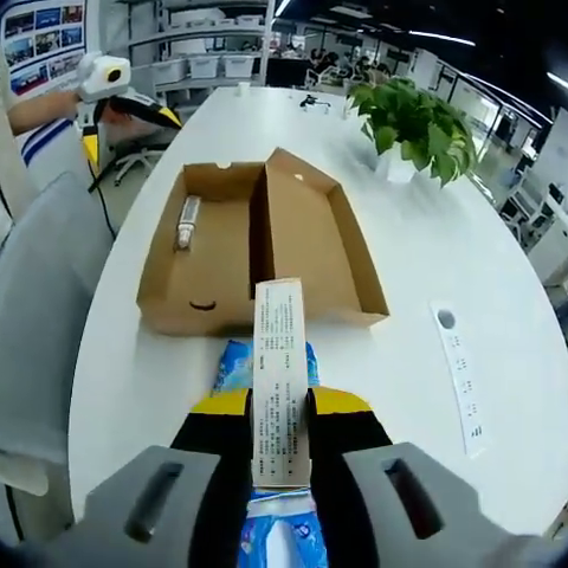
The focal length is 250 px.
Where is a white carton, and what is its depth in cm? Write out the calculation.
Pixel: (281, 367)
Endpoints: (253, 383), (307, 383)
Apparent size = 307 - 253 = 54 px
Real size ≈ 2.7 cm
Depth = focal length * real size / apparent size = 250 * 2.7 / 54 = 12.5 cm
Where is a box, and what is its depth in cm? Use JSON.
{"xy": [275, 219], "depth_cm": 33.2}
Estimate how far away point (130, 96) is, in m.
0.265
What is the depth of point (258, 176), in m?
0.436
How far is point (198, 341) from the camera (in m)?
0.307
